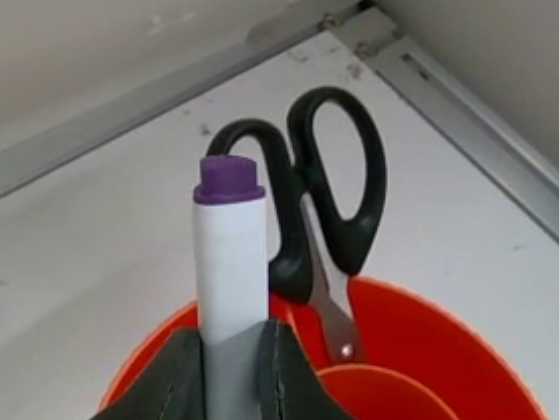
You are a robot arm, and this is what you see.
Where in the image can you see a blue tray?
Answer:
no blue tray in this image
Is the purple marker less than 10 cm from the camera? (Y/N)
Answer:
N
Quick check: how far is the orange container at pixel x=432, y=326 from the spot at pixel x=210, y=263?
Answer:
14.5 cm
